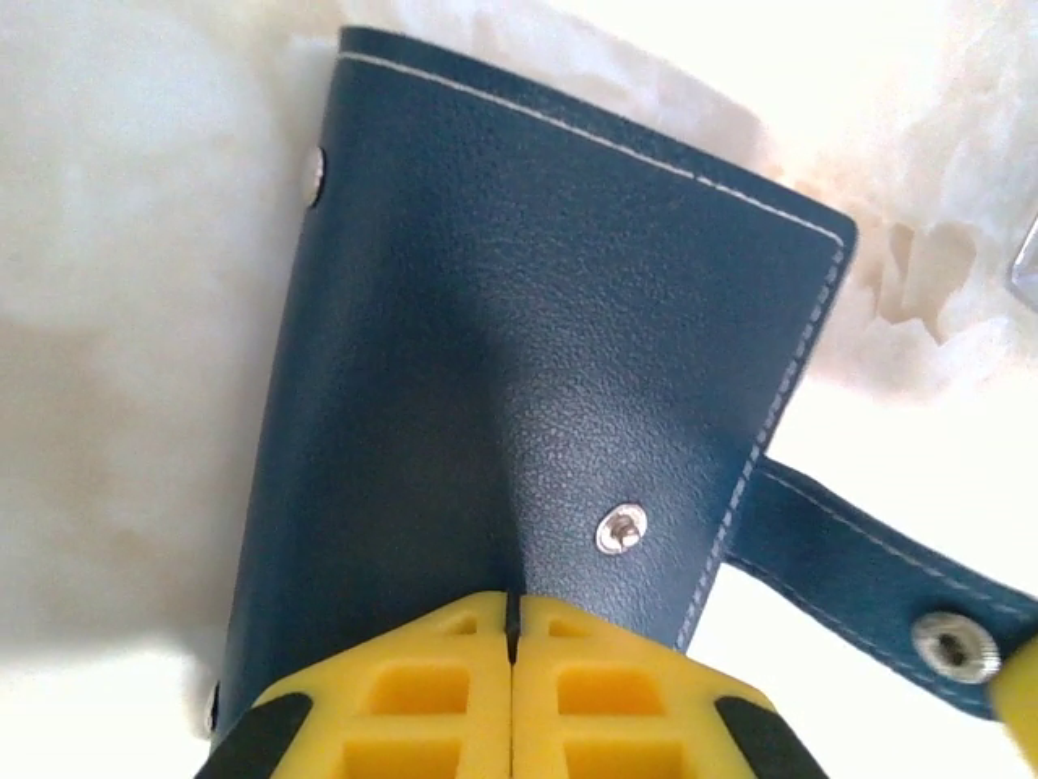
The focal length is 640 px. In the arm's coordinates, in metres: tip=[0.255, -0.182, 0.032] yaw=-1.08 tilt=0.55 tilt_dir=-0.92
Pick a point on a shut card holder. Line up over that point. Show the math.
Shut card holder: pixel (536, 325)
Going straight down, the gripper lands at: (454, 558)
Offset right in the picture ≈ 0.003 m
Offset up in the picture ≈ 0.045 m
Picture right, in the arm's axes = (cos(yaw), sin(yaw)) = (cos(-1.08), sin(-1.08)) = (0.471, -0.882)
Picture up, in the arm's axes = (-sin(yaw), cos(yaw)) = (0.882, 0.471)
Move = offset right * picture right + offset up * picture up = 0.003 * (0.471, -0.882) + 0.045 * (0.882, 0.471) = (0.041, 0.019) m
Goal = tip + move = (0.255, -0.182) + (0.041, 0.019) = (0.296, -0.163) m
Length of the move = sqrt(0.041^2 + 0.019^2) = 0.045 m
Lined up already (within 0.02 m)? 0.045 >= 0.02, so no
